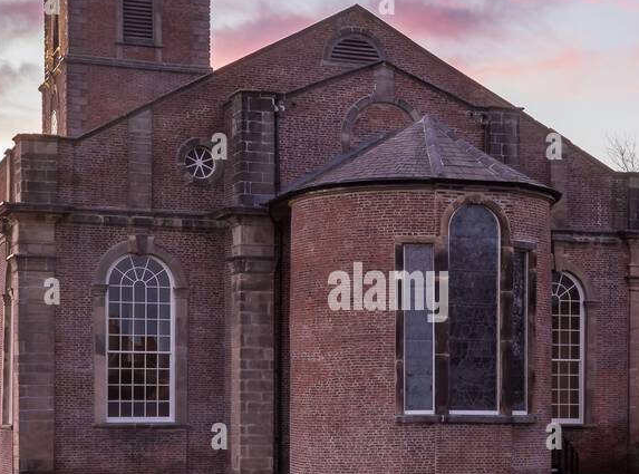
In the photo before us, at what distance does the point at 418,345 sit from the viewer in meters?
25.7

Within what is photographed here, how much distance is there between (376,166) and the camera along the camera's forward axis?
87.1 feet

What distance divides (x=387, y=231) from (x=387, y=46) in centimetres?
852

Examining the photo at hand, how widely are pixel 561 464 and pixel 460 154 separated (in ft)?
27.2

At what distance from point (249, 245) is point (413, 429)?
624cm

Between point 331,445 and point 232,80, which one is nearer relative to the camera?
point 331,445

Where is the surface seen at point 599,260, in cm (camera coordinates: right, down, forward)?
(711, 58, 3267)

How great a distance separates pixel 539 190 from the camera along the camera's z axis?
1053 inches

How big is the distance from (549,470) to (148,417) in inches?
358

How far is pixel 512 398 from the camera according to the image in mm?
25868

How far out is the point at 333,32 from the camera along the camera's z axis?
32.5m

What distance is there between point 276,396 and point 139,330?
3.43 m

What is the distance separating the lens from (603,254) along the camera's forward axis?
32.7 metres

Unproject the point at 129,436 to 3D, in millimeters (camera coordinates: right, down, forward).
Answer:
(-4223, 4446, 28838)

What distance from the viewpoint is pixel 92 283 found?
29.2m

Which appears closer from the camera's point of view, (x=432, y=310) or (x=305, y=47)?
(x=432, y=310)

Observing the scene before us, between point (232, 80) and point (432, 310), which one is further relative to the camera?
point (232, 80)

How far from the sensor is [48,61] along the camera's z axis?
4641cm

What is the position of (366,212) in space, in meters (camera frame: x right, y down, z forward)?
(0.94, -0.49, 26.07)

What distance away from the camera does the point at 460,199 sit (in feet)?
84.8

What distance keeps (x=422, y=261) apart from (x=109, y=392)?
8105mm
